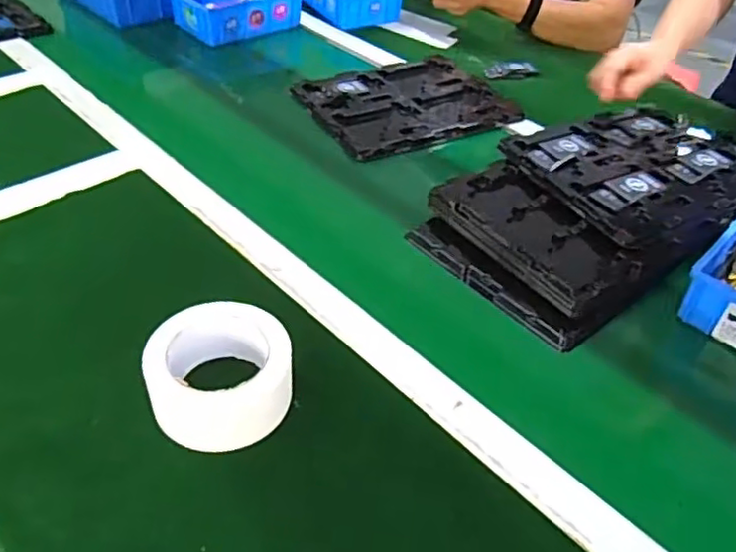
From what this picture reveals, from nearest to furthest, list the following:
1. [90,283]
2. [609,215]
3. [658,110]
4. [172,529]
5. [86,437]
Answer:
1. [172,529]
2. [86,437]
3. [90,283]
4. [609,215]
5. [658,110]

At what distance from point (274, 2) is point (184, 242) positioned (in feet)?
1.994

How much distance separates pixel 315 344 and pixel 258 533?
0.568 ft

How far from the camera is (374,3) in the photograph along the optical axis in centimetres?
114.3

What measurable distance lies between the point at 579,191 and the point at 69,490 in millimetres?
590

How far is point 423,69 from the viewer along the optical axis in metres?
1.037

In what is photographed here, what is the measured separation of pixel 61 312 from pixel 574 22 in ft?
3.177

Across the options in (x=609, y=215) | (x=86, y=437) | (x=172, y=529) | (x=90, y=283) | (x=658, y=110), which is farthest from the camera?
(x=658, y=110)

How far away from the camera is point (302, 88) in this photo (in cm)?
93.5

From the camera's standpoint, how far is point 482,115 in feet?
3.034

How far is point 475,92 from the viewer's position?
3.197ft

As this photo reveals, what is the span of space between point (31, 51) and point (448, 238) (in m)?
0.724

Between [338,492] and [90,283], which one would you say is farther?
[90,283]

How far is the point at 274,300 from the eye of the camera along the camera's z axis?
0.623 meters

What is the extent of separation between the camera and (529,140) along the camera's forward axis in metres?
0.810

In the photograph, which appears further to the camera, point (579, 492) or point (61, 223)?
point (61, 223)

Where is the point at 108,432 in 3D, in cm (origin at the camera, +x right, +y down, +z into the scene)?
(-20.9, 12.6, 52.3)

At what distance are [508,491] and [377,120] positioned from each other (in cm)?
56.2

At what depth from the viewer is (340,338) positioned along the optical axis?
0.584 metres

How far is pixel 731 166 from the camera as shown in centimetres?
80.4

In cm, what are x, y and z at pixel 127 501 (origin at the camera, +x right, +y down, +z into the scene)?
(-17.7, 16.6, 47.6)

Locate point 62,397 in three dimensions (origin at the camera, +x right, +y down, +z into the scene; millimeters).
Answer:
(-257, 102, 545)

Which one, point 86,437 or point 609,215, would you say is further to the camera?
point 609,215
